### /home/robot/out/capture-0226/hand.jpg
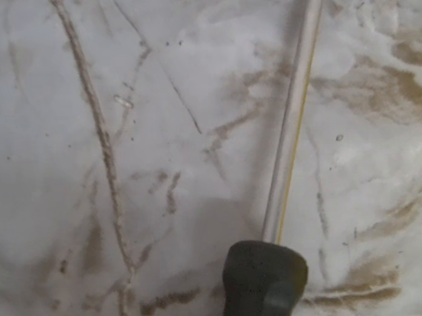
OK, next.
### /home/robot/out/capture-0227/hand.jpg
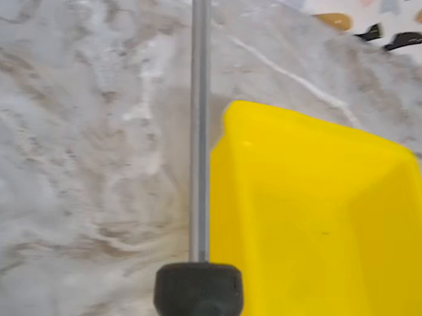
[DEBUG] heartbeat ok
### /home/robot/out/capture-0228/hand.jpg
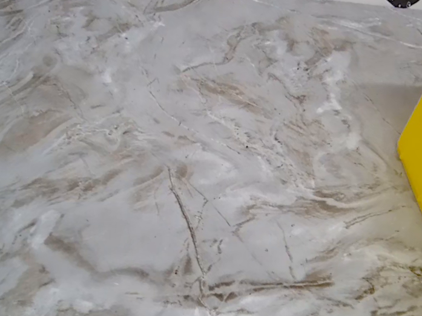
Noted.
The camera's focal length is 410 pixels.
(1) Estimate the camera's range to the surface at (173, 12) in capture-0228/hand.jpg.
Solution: ~45.9 centimetres
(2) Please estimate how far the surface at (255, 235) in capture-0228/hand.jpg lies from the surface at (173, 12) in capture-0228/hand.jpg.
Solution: ~27.5 centimetres
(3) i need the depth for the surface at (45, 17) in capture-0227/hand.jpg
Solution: ~33.5 centimetres
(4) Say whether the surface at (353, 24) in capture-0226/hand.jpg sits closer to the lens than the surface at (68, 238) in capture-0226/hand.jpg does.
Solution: no
